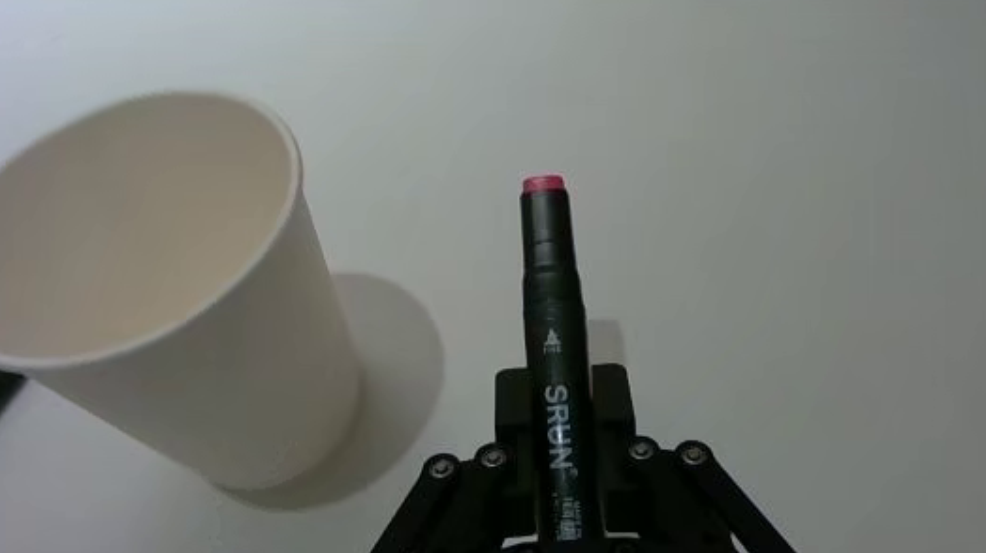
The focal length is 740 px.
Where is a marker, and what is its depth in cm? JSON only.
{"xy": [554, 309], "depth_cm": 17.4}
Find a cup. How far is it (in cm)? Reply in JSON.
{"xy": [136, 268], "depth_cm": 23.3}
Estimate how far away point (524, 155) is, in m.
0.341
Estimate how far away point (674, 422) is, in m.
0.256
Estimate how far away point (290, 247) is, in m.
0.185
